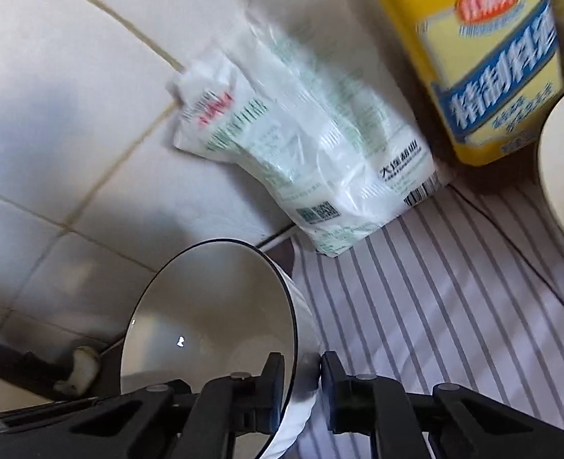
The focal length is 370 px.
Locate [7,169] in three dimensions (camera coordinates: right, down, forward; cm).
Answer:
(-18.0, -4.5, 20.0)

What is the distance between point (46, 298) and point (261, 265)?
26.7 centimetres

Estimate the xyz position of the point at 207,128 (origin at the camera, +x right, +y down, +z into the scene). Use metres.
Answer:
(-0.039, -0.053, 0.191)

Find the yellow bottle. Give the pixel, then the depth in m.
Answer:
(483, 52), 0.128 m

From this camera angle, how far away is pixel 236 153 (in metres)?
0.20

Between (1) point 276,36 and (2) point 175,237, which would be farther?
(2) point 175,237

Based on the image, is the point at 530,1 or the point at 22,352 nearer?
the point at 530,1

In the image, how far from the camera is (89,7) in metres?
0.15

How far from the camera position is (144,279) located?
31.9 centimetres

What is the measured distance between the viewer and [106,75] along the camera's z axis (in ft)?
0.58

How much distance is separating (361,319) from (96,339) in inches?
12.30

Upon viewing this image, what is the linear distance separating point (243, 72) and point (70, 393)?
15.38 inches

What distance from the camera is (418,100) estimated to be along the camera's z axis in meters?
0.19

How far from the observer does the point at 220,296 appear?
7.46 inches

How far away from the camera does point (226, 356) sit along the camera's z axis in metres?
0.19

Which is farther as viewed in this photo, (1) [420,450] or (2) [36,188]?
(2) [36,188]

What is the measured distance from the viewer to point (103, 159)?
8.63 inches

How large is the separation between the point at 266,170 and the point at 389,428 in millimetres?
151
